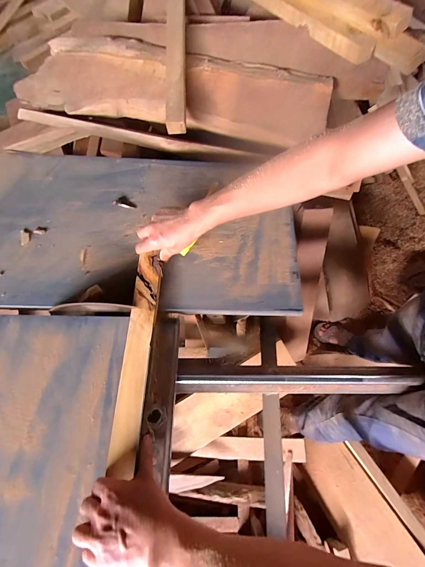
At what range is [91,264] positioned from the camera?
0.574 m

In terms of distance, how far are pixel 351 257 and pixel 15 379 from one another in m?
1.266

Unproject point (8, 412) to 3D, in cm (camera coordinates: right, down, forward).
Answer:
(-34.3, 21.4, 47.8)

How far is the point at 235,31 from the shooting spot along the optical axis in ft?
2.424

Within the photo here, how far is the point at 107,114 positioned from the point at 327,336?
123.0cm

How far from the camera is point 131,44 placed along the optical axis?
773 millimetres

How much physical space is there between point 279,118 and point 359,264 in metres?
0.819

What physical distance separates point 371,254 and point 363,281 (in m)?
0.167

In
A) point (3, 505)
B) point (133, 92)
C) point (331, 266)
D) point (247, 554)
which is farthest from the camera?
point (331, 266)

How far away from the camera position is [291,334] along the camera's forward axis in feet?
3.566

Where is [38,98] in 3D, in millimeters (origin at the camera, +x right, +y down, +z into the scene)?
(-547, -587, 804)

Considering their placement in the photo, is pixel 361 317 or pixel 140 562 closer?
pixel 140 562

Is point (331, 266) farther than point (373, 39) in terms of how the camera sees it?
Yes

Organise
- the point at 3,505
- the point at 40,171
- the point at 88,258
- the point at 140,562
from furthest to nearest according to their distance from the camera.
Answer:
1. the point at 40,171
2. the point at 88,258
3. the point at 3,505
4. the point at 140,562

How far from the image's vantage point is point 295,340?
3.613 ft

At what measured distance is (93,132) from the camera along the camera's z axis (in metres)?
0.772

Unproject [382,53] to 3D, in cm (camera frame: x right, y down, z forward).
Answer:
(42.9, -57.8, 59.5)

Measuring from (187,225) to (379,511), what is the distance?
1.101 metres

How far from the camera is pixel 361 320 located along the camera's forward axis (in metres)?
1.193

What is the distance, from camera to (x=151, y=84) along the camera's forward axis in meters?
0.747

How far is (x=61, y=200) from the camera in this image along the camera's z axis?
0.630m

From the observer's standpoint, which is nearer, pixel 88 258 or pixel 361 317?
pixel 88 258

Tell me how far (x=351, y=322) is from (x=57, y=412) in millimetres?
1164
